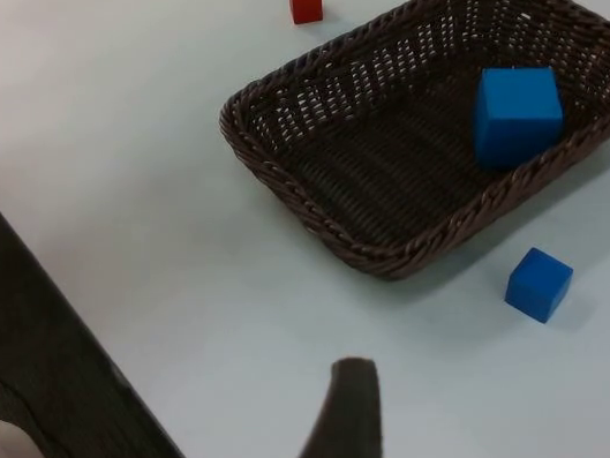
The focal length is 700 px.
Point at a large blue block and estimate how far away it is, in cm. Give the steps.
Location: (517, 106)
Edges: (475, 118), (562, 118)
Size in pixels = 562 - 475 = 87 px
True size ≈ 6.1 cm
Distance = focal length × true size / size in pixels = 700 × 6.1 / 87 = 49.1 cm
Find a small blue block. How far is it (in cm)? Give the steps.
Location: (540, 279)
Edges: (522, 312), (553, 257)
Size in pixels = √((553 - 522)² + (312 - 257)²) = 63 px
True size ≈ 4.0 cm
Distance = focal length × true size / size in pixels = 700 × 4.0 / 63 = 44.4 cm
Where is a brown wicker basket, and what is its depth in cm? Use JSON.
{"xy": [355, 132], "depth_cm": 56.0}
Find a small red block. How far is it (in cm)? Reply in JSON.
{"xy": [307, 10], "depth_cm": 67.2}
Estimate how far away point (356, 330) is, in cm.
45.3
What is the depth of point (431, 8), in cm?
56.8
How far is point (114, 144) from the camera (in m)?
0.581
